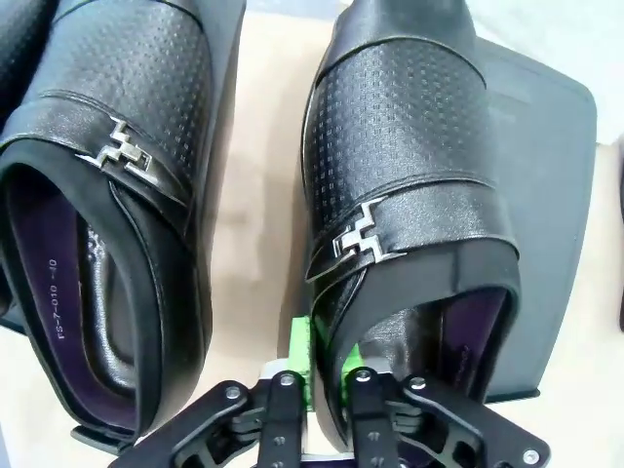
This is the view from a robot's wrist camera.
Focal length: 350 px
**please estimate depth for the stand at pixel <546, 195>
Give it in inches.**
8.0 inches

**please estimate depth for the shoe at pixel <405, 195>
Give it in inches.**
4.9 inches

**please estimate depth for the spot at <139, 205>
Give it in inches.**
4.4 inches

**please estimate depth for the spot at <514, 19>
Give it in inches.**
12.3 inches

